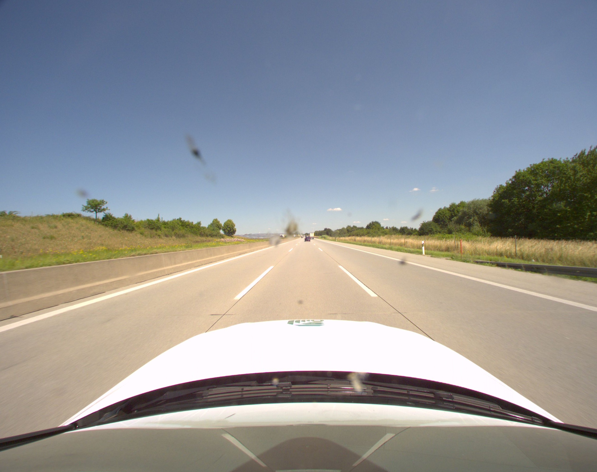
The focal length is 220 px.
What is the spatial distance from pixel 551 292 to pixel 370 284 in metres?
4.38

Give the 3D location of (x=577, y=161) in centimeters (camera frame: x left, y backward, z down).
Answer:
(-4660, -3790, -1227)

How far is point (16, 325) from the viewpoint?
4.06m

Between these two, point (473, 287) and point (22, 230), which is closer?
point (473, 287)

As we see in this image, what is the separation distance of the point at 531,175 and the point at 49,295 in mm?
58136

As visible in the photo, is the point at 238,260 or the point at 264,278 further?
the point at 238,260

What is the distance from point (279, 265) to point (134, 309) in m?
7.55

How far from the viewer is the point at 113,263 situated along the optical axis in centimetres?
706

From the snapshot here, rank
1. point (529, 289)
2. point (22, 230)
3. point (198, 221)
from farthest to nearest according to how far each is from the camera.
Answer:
point (198, 221), point (22, 230), point (529, 289)

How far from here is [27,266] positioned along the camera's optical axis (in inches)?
201

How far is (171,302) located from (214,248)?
10.0m

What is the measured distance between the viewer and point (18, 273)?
474 centimetres

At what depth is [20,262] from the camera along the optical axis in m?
5.41

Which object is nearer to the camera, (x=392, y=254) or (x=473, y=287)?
(x=473, y=287)

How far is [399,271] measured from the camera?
9259 mm

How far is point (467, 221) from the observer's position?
75176 millimetres

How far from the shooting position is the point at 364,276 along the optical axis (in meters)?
8.30

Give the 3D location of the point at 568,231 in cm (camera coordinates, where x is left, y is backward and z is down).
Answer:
(-3861, -3242, -40)

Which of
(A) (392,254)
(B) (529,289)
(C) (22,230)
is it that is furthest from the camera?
(C) (22,230)

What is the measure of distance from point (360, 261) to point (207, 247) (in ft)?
31.9

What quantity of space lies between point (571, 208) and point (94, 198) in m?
79.1

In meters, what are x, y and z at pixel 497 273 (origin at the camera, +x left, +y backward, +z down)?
(-7.44, -8.53, 1.46)

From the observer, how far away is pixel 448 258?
13.7 metres
